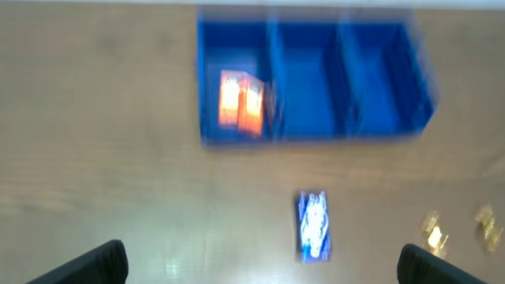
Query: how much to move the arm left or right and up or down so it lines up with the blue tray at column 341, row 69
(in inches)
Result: right by 3.7, up by 0.4
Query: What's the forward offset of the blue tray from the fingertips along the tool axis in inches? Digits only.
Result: 13.0
